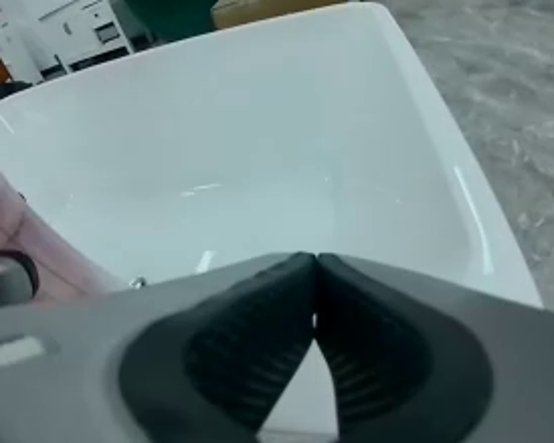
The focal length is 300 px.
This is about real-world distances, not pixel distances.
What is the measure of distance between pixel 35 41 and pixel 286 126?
4283 millimetres

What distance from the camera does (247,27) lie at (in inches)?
24.86

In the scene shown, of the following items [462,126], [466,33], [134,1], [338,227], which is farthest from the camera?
[134,1]

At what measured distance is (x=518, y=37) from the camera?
1.175 m

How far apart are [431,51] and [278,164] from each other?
3.903 ft

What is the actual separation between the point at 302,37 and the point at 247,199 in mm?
483

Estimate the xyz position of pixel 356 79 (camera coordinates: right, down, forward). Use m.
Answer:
(0.189, -0.326, 0.651)

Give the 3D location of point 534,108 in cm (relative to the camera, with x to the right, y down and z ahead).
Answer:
(102.6, -36.7, 91.2)

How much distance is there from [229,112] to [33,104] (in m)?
0.736

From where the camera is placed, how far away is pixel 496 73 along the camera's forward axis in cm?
108.6

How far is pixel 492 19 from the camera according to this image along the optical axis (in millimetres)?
1350

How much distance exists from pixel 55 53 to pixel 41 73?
1.048 m

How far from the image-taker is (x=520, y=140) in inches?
34.19

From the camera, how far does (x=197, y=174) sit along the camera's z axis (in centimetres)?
95.5

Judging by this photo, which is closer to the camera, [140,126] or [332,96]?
[332,96]

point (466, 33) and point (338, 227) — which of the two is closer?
point (338, 227)

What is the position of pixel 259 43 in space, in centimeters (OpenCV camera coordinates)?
(-5.1, -41.5, 64.4)

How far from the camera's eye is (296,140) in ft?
2.668

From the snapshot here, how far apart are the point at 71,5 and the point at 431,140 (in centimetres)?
344.2

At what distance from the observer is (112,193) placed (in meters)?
1.075

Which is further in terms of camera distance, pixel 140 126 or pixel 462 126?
pixel 462 126

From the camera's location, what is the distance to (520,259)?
0.197m

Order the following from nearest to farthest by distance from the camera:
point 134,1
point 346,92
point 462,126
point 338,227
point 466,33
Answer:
point 346,92 < point 338,227 < point 462,126 < point 466,33 < point 134,1
